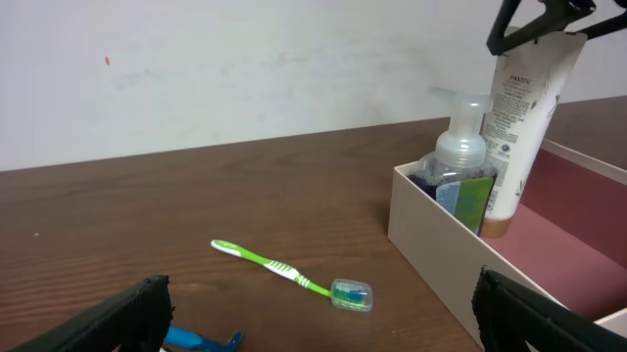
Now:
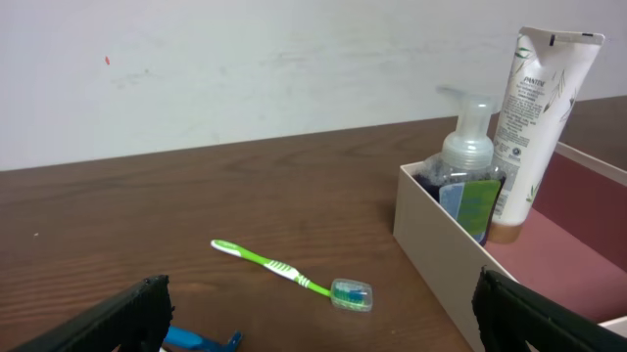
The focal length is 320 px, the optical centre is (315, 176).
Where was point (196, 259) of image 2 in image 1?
[196, 259]
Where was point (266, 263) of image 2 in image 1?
[266, 263]
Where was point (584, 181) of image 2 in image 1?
[575, 178]
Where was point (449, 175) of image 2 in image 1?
[444, 174]
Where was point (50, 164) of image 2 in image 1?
[49, 168]
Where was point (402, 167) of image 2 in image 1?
[396, 168]
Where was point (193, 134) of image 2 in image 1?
[191, 137]
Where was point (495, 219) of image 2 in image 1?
[487, 215]
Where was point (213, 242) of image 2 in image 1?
[213, 242]
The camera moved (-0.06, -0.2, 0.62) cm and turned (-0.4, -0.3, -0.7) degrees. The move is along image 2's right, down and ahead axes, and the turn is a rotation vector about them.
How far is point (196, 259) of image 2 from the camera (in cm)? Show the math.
In image 1: (196, 259)
Lens distortion: small
With the camera's turn undone = (196, 259) rotated by (0.4, 0.3, 0.7) degrees = (197, 255)
Shift in y = 255 - 259 = -4 px, too small to triangulate
Depth by eye ≈ 34.7 cm
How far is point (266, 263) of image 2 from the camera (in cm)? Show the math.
In image 1: (266, 263)
Lens distortion: small
With the camera's turn undone = (266, 263) rotated by (0.4, 0.3, 0.7) degrees = (267, 260)
Shift in y = 260 - 263 = -3 px, too small to triangulate
Depth by eye ≈ 32.3 cm
